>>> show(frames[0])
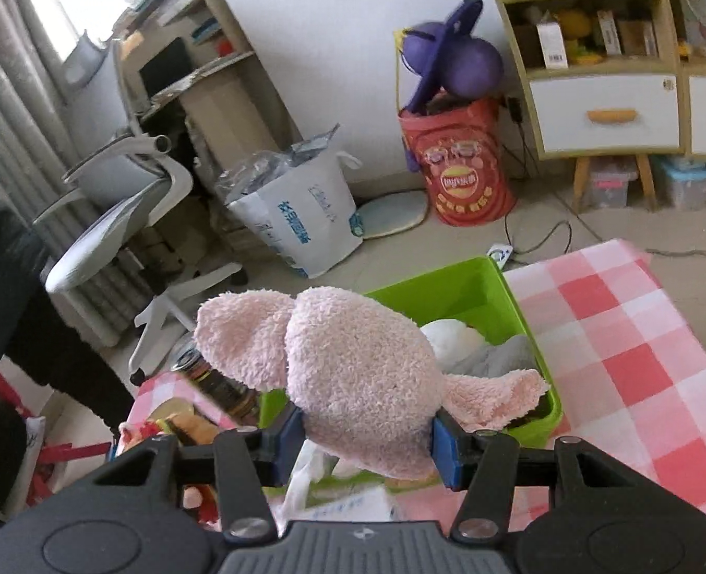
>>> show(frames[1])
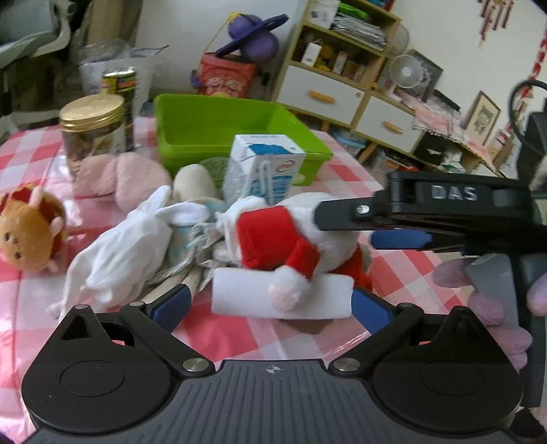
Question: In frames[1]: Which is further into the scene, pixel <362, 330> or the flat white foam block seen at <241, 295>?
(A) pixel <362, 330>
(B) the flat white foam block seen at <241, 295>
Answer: (A)

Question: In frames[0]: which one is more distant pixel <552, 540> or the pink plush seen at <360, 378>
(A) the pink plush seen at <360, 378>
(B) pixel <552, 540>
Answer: (A)

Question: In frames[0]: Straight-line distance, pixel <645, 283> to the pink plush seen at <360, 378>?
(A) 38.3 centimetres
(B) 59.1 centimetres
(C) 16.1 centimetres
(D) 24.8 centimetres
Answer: (A)

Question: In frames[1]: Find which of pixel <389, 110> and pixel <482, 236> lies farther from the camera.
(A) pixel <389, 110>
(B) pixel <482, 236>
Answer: (A)

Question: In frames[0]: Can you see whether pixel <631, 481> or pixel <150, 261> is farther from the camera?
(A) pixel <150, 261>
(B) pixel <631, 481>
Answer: (A)

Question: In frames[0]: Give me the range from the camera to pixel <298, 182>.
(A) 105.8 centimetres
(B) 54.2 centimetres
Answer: (A)

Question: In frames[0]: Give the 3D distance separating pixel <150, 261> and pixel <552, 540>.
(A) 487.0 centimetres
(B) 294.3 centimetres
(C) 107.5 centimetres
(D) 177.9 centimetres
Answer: (D)

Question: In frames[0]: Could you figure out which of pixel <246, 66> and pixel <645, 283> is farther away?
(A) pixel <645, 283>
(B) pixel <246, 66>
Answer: (B)

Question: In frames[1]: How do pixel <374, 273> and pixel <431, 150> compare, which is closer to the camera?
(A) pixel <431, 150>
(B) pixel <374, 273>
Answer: (B)

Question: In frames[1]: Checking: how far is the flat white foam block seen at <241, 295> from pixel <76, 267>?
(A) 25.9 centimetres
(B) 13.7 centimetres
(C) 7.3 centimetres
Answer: (B)

